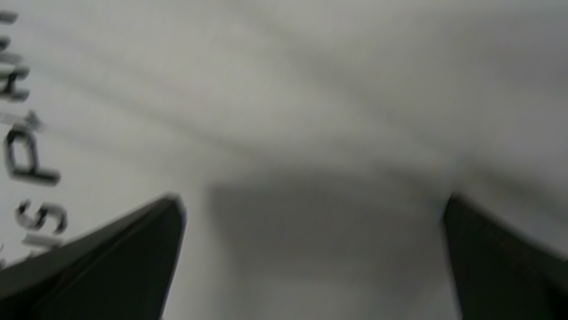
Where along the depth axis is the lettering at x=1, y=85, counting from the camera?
About 16.6 cm

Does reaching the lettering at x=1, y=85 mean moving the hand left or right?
Left

